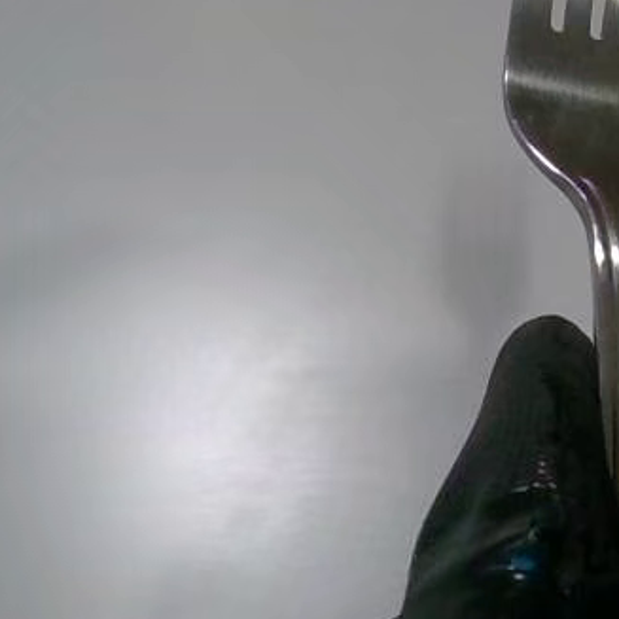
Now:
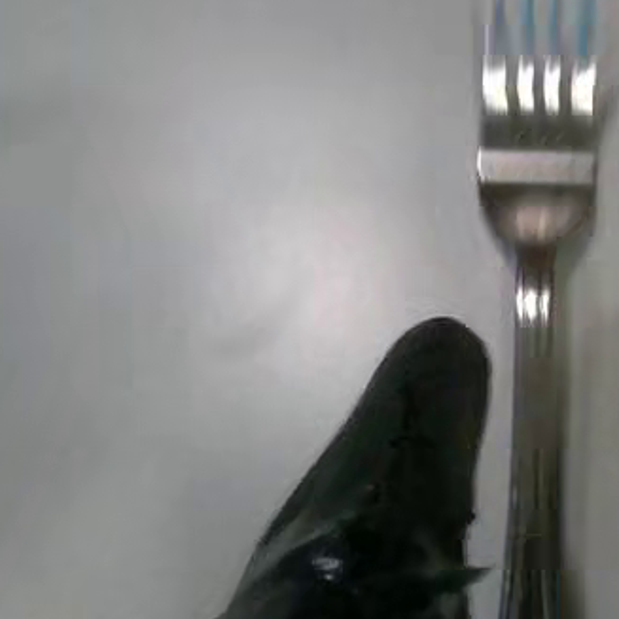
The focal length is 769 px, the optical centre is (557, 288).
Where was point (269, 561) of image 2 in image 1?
on the gripper
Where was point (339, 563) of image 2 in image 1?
on the gripper
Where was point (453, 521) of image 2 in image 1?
on the gripper
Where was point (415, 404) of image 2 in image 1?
on the gripper
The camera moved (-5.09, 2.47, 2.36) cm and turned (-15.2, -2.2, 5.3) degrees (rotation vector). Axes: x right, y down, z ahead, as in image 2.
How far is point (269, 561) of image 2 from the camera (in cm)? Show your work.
Same point in image 1: it moves with the camera, so can't triangulate
Depth ~ 6.2 cm
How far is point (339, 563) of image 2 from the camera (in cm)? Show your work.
Same point in image 1: it moves with the camera, so can't triangulate
Depth ~ 6.2 cm
